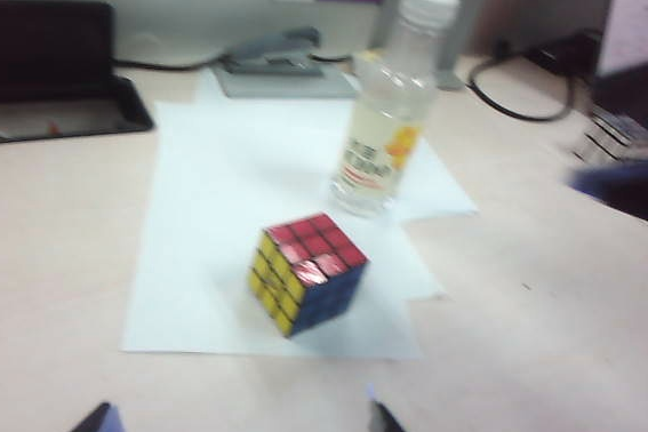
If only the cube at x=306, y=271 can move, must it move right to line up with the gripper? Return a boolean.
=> false
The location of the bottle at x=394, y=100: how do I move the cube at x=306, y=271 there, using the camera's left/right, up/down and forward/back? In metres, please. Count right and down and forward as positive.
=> 0.074, -0.129, 0.081
